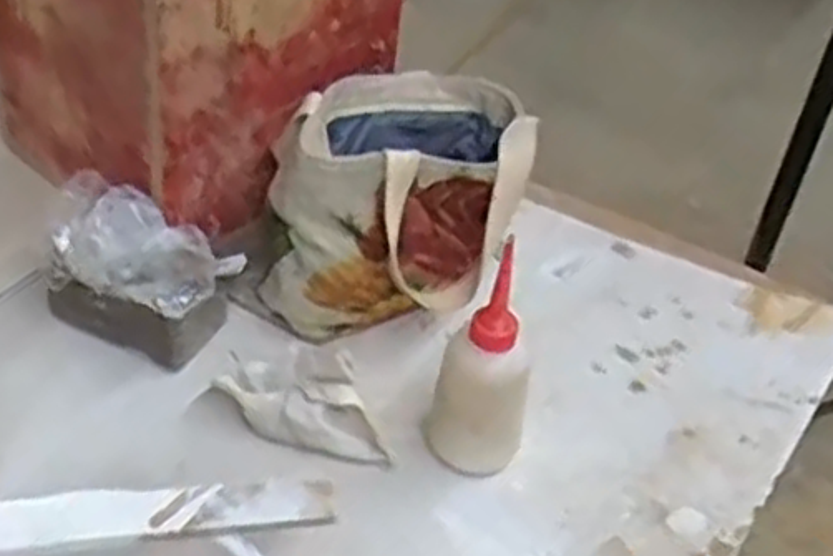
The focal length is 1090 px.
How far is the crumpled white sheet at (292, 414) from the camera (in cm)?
74.9
